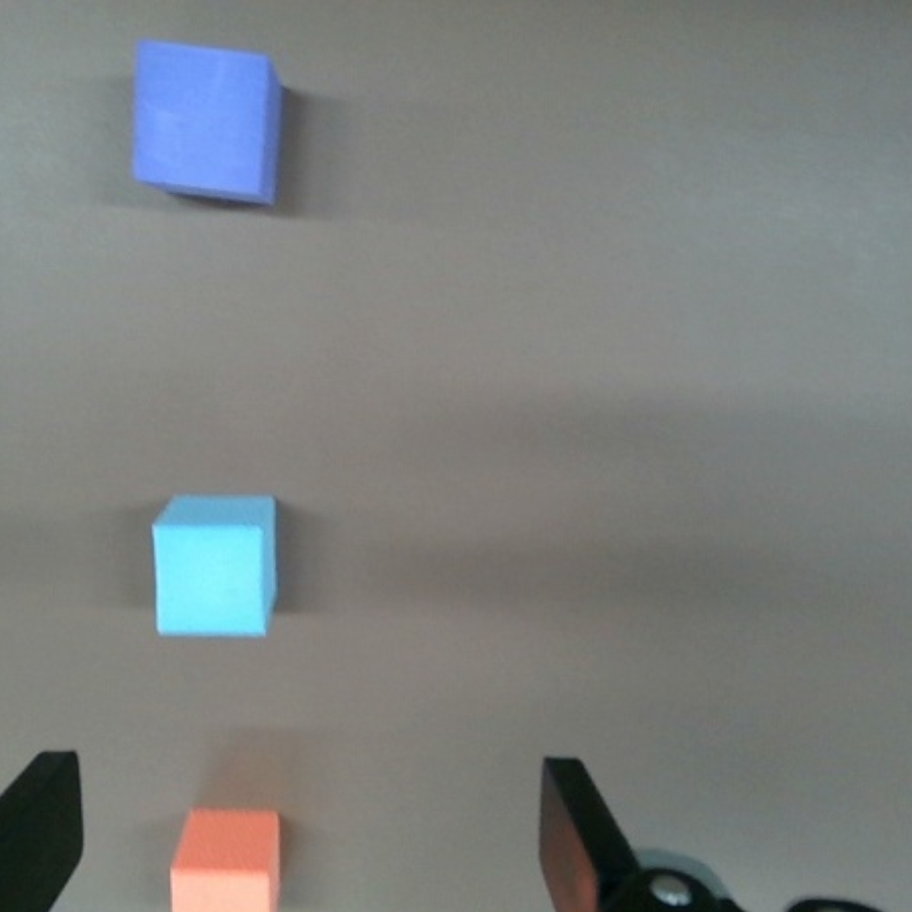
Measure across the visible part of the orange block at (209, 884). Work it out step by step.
Physical size ~ 6.6 cm
Opposite edges: (171, 884), (278, 884)
Size in the image = 278 - 171 = 107 px
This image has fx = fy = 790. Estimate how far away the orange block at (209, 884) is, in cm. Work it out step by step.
Depth = focal length * physical size / size in the image = 790 * 6.6 / 107 = 48.7 cm
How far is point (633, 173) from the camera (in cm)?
42.7
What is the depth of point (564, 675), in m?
0.507
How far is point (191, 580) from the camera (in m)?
0.419
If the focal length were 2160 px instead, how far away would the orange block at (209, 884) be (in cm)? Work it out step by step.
Depth = focal length * physical size / size in the image = 2160 * 6.6 / 107 = 133.2 cm
